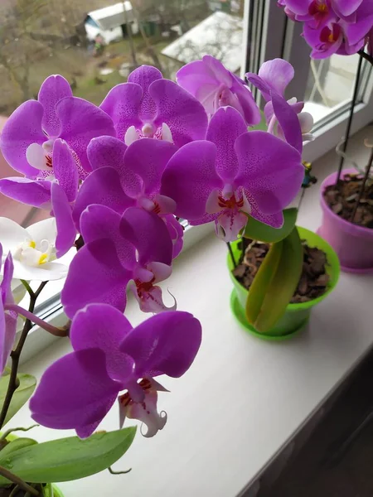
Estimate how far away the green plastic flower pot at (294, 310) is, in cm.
85.4
